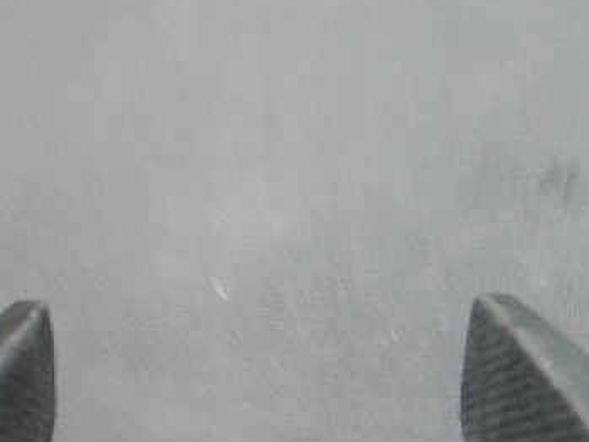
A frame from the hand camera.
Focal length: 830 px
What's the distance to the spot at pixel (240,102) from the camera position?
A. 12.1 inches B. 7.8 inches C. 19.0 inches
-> C
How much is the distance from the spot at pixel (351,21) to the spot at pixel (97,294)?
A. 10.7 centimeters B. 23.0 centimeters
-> B
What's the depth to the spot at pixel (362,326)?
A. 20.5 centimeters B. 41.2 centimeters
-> B
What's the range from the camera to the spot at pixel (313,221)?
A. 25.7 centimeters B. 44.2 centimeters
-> B
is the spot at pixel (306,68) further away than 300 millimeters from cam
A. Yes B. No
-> A
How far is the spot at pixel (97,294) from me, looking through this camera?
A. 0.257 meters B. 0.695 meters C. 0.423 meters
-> C
